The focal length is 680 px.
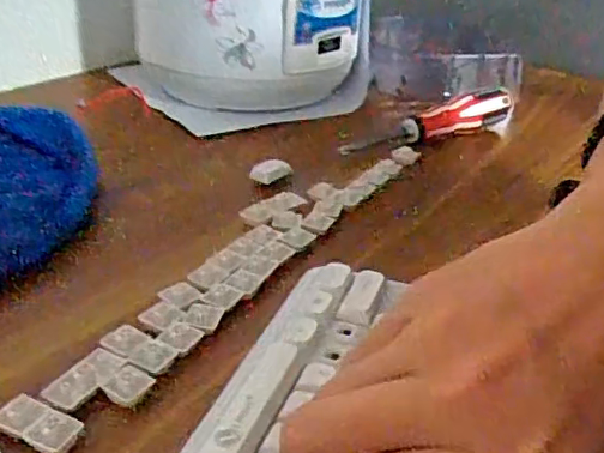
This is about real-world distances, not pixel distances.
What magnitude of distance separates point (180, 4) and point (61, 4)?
240 mm

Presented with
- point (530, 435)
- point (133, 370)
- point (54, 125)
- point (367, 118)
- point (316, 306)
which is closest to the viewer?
point (530, 435)

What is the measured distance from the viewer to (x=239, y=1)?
1.836 ft

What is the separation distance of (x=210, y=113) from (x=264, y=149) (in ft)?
0.37

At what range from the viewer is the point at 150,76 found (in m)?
0.65

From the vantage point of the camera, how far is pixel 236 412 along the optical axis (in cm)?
27.5

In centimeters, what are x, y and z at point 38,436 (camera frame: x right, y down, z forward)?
(-10.4, 8.3, 27.0)

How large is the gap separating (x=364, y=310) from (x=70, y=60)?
0.58m

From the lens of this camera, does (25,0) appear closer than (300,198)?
No

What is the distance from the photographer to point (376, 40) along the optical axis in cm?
80.1

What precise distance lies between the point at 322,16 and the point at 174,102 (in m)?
0.16

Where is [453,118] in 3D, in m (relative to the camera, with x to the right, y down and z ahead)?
(0.129, -0.093, 0.584)

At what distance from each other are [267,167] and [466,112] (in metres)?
0.20

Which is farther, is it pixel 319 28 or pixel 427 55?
pixel 427 55

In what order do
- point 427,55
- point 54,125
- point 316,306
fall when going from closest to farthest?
1. point 316,306
2. point 54,125
3. point 427,55

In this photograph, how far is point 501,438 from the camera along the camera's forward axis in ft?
0.60

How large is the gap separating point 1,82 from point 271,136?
0.41 meters

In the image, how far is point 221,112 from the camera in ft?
2.04

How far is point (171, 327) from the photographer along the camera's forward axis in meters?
0.33

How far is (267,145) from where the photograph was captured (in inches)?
21.47

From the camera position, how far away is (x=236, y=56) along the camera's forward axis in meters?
0.57

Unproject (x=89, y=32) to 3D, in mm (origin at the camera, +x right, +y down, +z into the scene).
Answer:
(-234, -213, 759)
